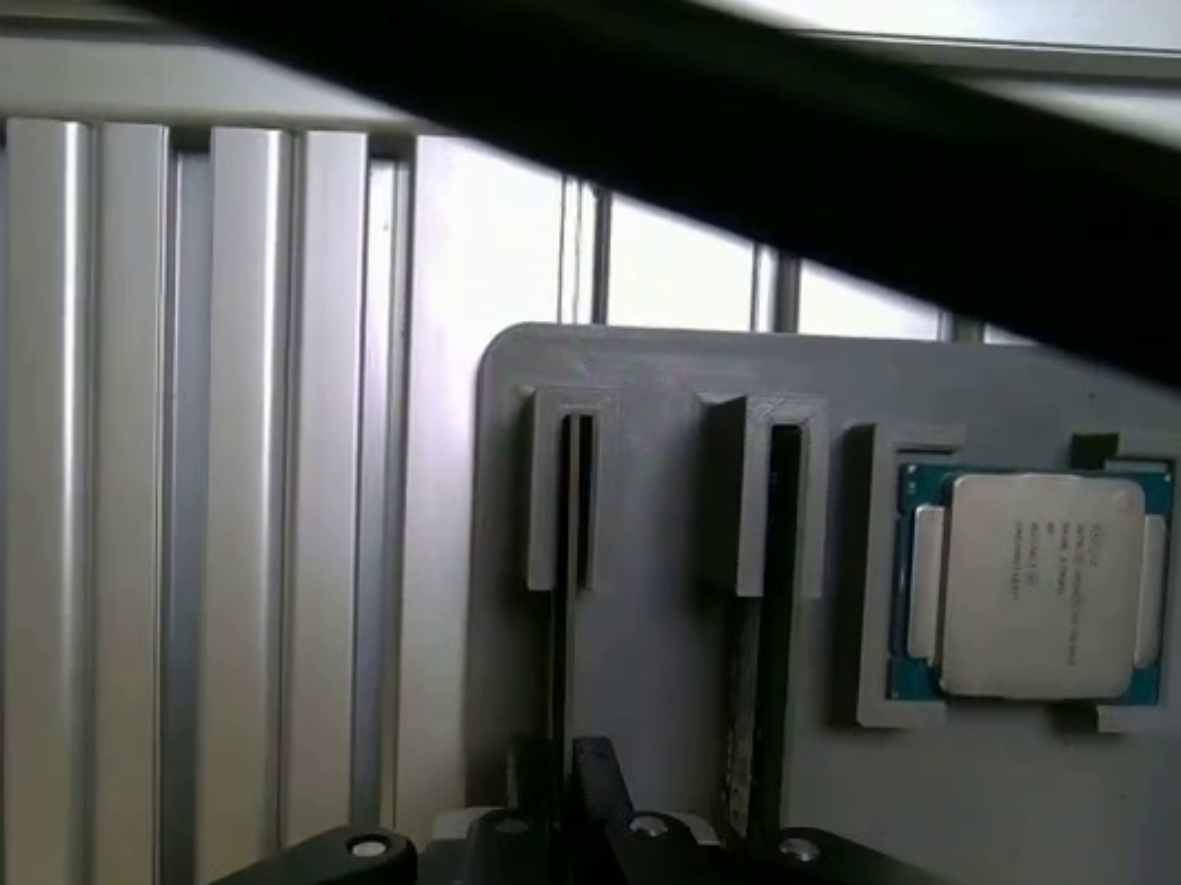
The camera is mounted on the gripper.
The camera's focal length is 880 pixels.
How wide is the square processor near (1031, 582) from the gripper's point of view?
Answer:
5.1cm
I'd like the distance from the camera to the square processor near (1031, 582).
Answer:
16.0cm
